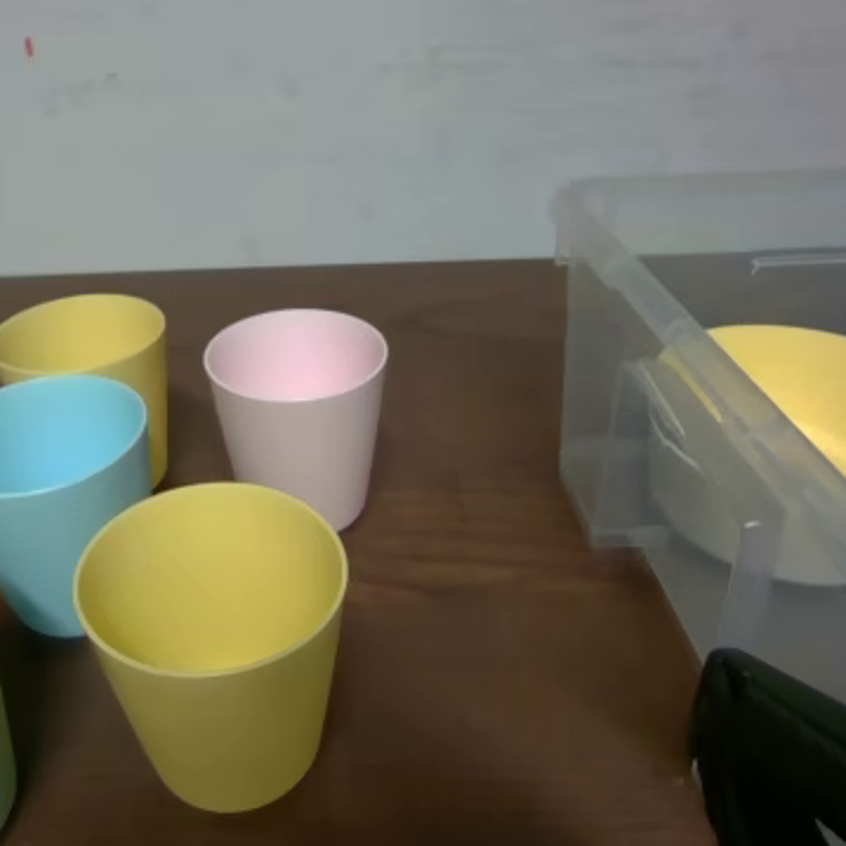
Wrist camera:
Would a small pan to the left move the pink cup at (293,359) closer to the edge of the picture?
[A] no [B] yes
[A]

If the yellow cup at (215,566) were pushed a little toward the left edge of the frame, would it get farther from the centre?
[A] no [B] yes
[B]

In image coordinates where y increases downward, which object has the smaller y value: the pink cup at (293,359) or the yellow cup at (215,566)?
[A] the yellow cup [B] the pink cup
[B]

